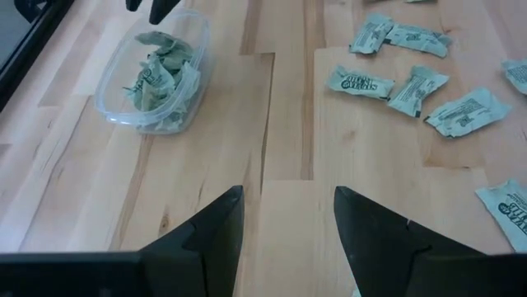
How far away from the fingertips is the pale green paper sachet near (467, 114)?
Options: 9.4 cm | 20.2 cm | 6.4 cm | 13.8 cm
20.2 cm
